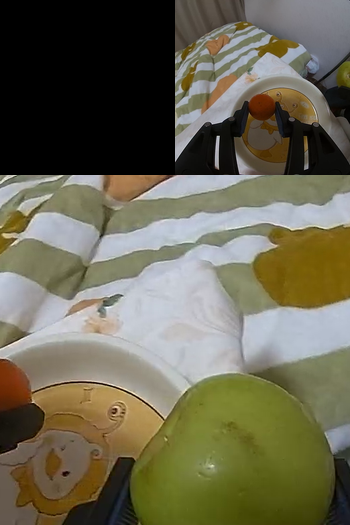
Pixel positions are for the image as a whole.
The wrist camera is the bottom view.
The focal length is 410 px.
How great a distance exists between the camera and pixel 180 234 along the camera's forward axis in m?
0.614

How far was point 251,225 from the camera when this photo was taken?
0.566 metres

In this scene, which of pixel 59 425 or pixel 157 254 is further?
pixel 157 254

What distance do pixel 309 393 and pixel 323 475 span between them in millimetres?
299

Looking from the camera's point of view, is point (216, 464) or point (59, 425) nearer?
point (216, 464)

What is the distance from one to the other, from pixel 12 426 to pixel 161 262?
0.400 m

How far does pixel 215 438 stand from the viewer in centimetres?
8.5

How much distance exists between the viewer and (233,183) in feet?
2.140

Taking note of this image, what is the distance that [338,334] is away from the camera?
0.368 metres

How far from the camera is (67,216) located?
2.075ft

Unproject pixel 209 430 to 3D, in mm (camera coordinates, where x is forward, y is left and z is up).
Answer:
(87, -7, -17)

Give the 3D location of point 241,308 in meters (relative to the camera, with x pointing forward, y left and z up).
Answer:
(0.424, -0.068, 0.044)

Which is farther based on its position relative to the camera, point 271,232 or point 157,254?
point 157,254

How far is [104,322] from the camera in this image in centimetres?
29.7

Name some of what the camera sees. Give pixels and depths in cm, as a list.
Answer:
- big green apple (233, 484): 8.1 cm

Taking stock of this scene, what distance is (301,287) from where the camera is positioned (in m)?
0.404

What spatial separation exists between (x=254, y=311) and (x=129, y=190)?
0.408m

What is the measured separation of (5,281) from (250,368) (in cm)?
36.1
